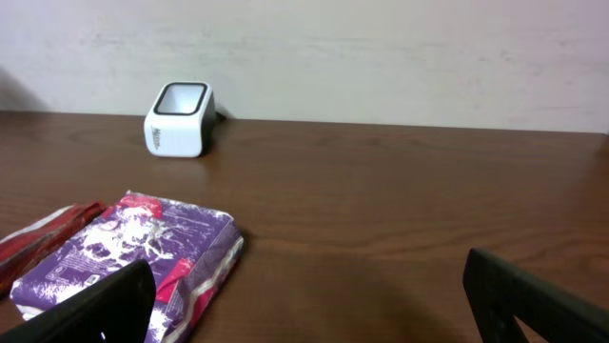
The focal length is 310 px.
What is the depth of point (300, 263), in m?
0.311
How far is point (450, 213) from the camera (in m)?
0.379
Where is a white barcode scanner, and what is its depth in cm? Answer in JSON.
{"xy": [181, 118], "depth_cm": 46.1}
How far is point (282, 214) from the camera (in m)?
0.375
